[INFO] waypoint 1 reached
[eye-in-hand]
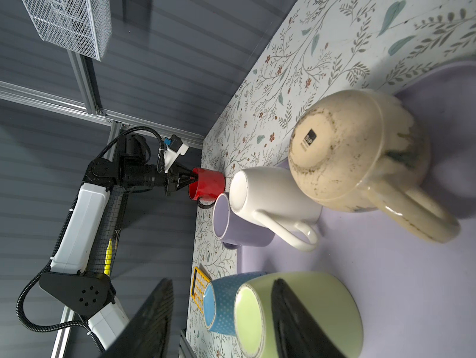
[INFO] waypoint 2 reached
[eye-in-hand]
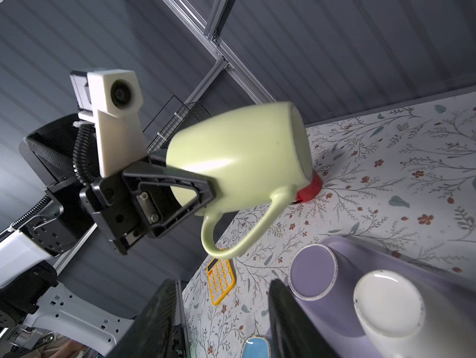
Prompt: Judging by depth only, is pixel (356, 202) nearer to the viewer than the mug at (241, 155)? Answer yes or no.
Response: No

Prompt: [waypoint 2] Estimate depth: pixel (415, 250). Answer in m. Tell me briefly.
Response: The depth is 0.289 m.

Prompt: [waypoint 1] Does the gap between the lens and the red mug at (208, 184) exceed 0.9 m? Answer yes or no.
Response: No

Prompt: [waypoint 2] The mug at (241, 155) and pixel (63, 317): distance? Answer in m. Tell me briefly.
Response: 0.485 m

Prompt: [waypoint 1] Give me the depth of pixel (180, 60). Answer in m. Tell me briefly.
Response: Roughly 0.565 m from the viewpoint.

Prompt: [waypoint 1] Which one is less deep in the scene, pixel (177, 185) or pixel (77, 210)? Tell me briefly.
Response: Pixel (77, 210) is closest.

